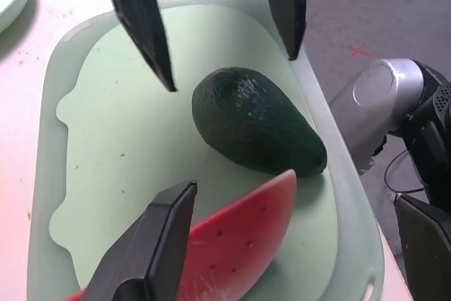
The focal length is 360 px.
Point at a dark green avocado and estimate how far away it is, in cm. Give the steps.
Pixel: (246, 119)
Endpoints: (205, 77), (303, 176)
Span in pixels = √((303 − 205)² + (176 − 77)²) = 139 px
Real span ≈ 9.2 cm
Depth = focal length × real span / span in pixels = 360 × 9.2 / 139 = 23.8 cm
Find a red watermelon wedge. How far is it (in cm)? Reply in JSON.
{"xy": [232, 246], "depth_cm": 16.2}
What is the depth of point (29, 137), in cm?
25.8
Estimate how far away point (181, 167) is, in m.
0.25
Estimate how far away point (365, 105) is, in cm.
47.7
